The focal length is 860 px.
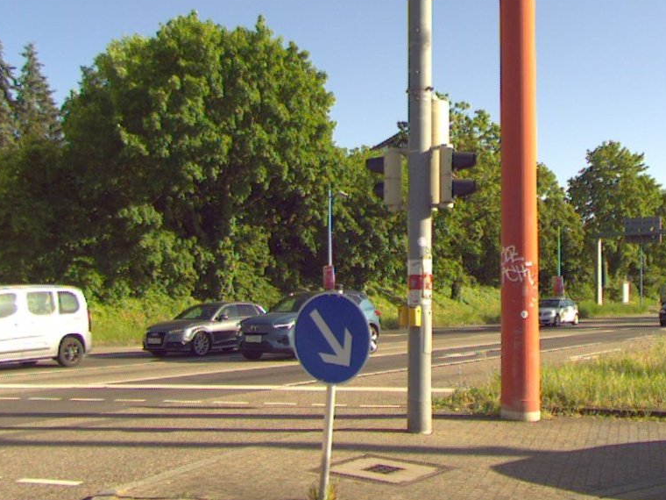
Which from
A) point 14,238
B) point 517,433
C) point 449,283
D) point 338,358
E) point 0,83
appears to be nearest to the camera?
point 338,358

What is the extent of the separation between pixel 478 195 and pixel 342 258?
1023 centimetres

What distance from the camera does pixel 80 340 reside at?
1976cm

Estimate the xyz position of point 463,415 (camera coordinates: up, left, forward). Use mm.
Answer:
(-1812, -1486, 9782)

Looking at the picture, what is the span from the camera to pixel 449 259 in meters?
51.0

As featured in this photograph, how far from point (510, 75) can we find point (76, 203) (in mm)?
29317

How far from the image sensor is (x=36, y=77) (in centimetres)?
6614

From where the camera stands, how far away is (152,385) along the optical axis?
1339 centimetres

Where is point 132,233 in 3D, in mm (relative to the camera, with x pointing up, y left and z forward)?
(626, 8189, 35457)

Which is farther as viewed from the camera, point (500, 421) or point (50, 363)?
point (50, 363)

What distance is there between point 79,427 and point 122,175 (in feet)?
90.5

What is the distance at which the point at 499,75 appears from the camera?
9.89m

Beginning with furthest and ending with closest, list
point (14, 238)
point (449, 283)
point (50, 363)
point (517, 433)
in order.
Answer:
point (449, 283) → point (14, 238) → point (50, 363) → point (517, 433)

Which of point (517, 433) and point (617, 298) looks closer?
point (517, 433)

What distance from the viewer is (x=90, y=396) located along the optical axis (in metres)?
12.3

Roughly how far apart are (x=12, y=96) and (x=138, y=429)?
6215 cm

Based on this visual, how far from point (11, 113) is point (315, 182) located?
38.4 meters

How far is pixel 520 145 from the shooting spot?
32.3 ft

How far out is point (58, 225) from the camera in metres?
35.3

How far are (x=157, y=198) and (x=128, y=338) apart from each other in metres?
13.4

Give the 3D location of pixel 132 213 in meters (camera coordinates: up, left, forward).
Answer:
(1.33, 7.70, 33.40)

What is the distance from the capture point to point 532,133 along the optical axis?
983 centimetres

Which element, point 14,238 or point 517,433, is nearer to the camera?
point 517,433
